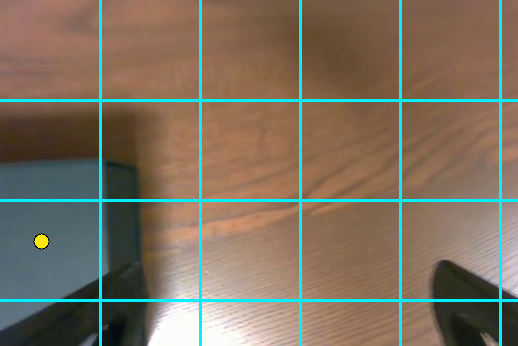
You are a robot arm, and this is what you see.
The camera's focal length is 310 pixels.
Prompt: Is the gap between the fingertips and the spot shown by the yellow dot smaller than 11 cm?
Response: No

